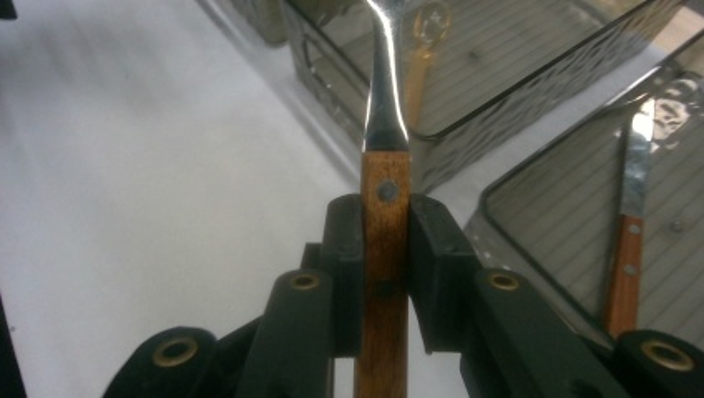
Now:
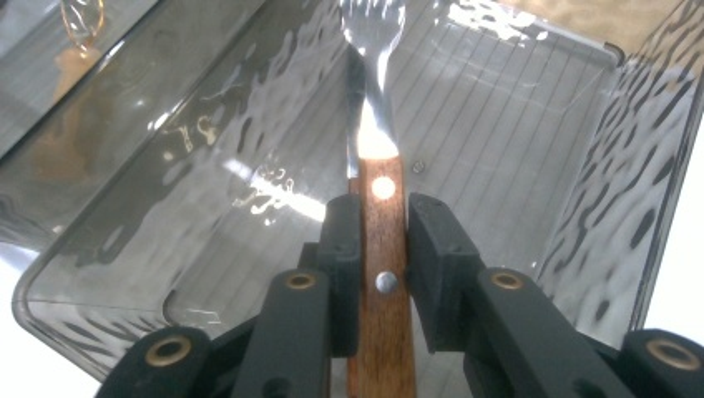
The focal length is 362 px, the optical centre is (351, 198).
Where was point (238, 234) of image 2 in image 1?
[513, 221]
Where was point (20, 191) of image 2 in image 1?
[454, 137]
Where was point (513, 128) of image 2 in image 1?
out of view
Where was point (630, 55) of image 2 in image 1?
out of view
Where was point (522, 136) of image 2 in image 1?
out of view
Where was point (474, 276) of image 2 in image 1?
on the gripper
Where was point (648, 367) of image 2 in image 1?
on the gripper
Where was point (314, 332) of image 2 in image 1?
on the gripper
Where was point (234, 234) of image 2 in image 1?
[511, 220]
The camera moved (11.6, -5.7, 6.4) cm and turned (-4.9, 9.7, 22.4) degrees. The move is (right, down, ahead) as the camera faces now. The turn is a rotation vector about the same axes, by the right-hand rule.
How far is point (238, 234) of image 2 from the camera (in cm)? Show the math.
Same point in image 1: (513, 221)
Lens distortion: small
Without the rotation = (513, 221) rotated by (4.9, -9.7, -22.4) degrees = (437, 142)
Parallax in x = 437 - 238 = 199 px
Pixels from centre = 437 - 351 = 86 px
Depth = (focal length * move right - pixels from centre * move ahead) / parallax = (362 * 11.6 - 86 * 6.4) / 199 = (4199.2 - 550.4) / 199 = 3648.8 / 199 = 18.3 cm
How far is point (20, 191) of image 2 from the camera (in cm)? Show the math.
Same point in image 1: (454, 137)
Lens distortion: small
Without the rotation = (454, 137) rotated by (4.9, -9.7, -22.4) degrees = (357, 84)
Parallax in x = 357 - 20 = 337 px
Pixels from centre = 357 - 351 = 6 px
Depth = (focal length * move right - pixels from centre * move ahead) / parallax = (362 * 11.6 - 6 * 6.4) / 337 = (4199.2 - 38.4) / 337 = 4160.8 / 337 = 12.3 cm
